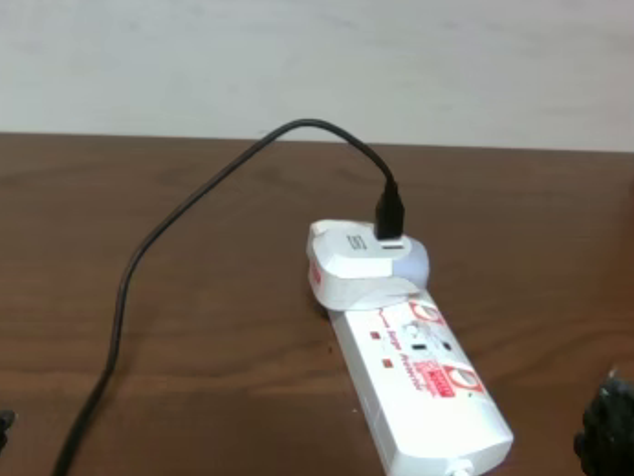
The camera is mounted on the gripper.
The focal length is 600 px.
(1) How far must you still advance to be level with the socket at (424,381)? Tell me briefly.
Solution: 0.167 m from the fingertips.
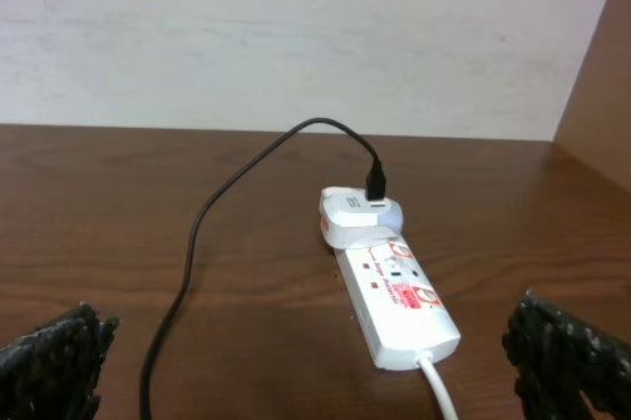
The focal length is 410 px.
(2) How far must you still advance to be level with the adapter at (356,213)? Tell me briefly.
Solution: 0.235 m from the fingertips.
